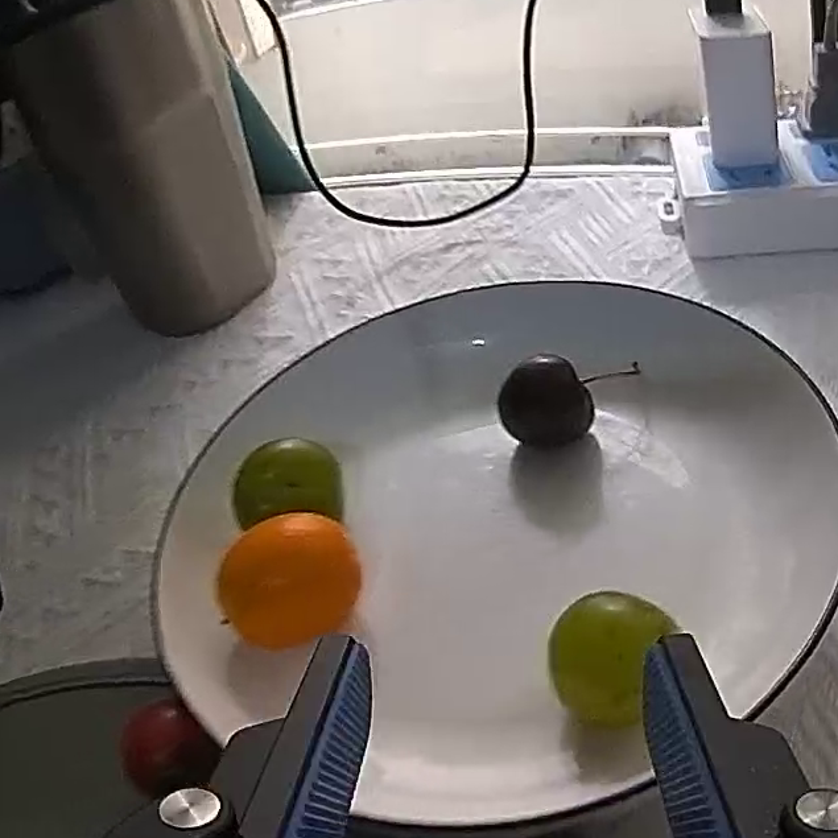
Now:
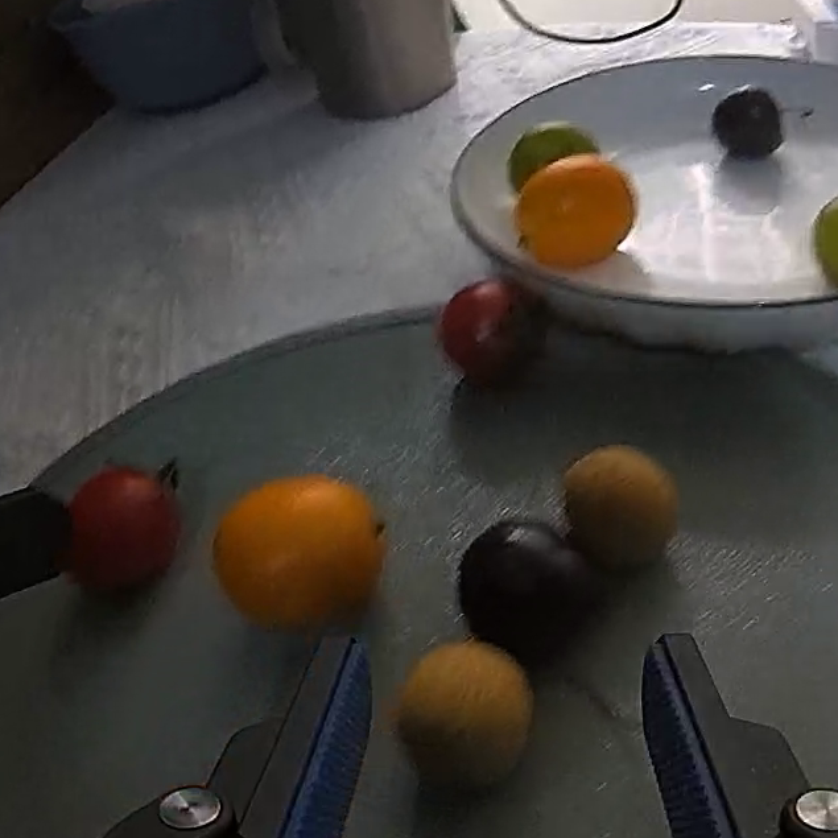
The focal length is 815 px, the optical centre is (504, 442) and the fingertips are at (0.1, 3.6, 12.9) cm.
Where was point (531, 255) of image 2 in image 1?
[235, 634]
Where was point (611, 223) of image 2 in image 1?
[330, 598]
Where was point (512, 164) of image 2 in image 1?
[235, 492]
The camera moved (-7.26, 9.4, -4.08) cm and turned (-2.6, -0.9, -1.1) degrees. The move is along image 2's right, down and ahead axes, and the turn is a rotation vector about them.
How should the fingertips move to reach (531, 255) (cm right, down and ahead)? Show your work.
Same point in image 1: (235, 634)
Lens distortion: large, but it has little effect on this depth
Without the rotation = (235, 634) rotated by (2.6, 0.9, 1.1) degrees = (248, 590)
Shift in y = 590 − 255 = 335 px
Pixels from centre = 590 − 442 = 148 px
Depth = (focal length × move down − pixels from centre × move ahead) / shift = (815 × 9.4 − 148 × (-4.08)) / 335 = (7661 − (-603.84)) / 335 = 8264.84 / 335 = 24.7 cm
Right of the camera = (x − centre x) × depth / focal length = (531 − 504) × 24.7 / 815 = 0.8 cm
Down from the camera = (y − centre y) × depth / focal length = (255 − 442) × 24.7 / 815 = -5.7 cm
From the fingertips = (right, down, depth) − fingertips = (0.8, -5.7, 24.7) − (0.1, 3.6, 12.9) = (0.7, -9.3, 11.8) cm
Between the fingers? no
